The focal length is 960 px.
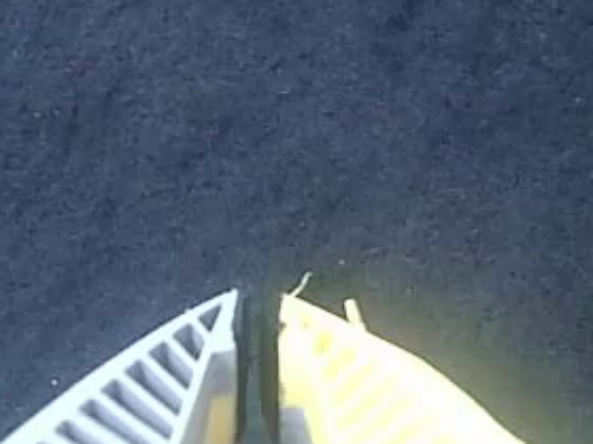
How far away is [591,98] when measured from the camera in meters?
0.218

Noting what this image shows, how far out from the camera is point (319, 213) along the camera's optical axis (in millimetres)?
212

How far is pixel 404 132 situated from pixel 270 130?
0.101 feet

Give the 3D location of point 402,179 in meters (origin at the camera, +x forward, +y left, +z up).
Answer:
(0.214, -0.024, 0.009)

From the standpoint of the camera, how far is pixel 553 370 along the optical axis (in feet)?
0.639

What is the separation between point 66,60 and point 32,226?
0.043 meters

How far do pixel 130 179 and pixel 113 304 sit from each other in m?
0.029

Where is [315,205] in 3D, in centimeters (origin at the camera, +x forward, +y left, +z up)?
(21.3, -0.4, 0.4)

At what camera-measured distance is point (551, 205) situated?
0.208 m

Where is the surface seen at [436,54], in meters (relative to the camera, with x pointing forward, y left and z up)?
(0.226, -0.033, 0.040)

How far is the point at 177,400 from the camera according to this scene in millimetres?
106

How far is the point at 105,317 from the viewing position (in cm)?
20.7

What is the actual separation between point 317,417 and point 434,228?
0.109 m

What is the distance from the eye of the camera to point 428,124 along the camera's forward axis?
0.219 metres

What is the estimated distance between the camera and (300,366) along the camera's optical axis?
11.4 cm

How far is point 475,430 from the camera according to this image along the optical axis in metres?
0.100

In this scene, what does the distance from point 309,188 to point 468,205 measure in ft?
0.116

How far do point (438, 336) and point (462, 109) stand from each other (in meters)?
0.054
